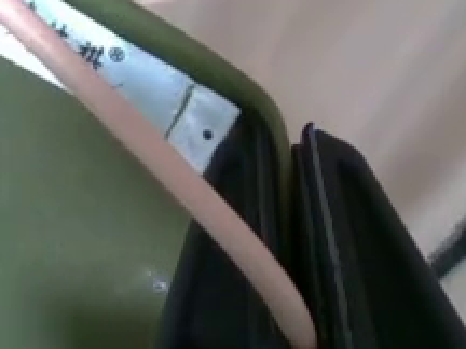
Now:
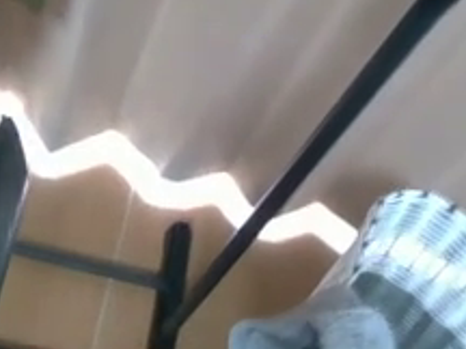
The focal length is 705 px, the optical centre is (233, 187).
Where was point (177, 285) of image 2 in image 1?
out of view
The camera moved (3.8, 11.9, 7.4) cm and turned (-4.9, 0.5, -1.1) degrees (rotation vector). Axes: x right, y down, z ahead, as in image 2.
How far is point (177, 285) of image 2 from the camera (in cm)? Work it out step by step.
Same point in image 1: out of view, so can't triangulate
Depth ≈ 106.5 cm
